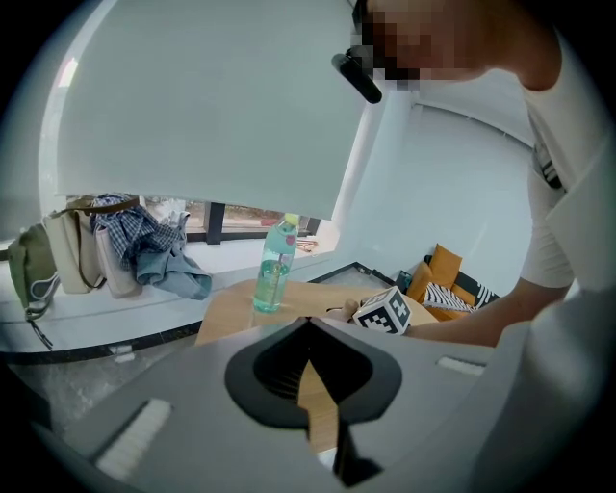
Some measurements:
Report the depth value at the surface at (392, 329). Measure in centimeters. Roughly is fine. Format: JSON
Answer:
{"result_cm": 19}
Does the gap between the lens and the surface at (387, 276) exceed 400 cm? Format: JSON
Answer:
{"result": false}
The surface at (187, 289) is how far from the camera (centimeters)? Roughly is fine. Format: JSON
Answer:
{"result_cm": 37}
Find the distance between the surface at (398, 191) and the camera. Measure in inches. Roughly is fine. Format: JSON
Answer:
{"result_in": 71}
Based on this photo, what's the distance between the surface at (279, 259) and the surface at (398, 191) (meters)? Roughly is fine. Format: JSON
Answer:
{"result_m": 2.16}
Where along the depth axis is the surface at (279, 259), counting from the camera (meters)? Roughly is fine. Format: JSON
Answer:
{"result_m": 0.33}
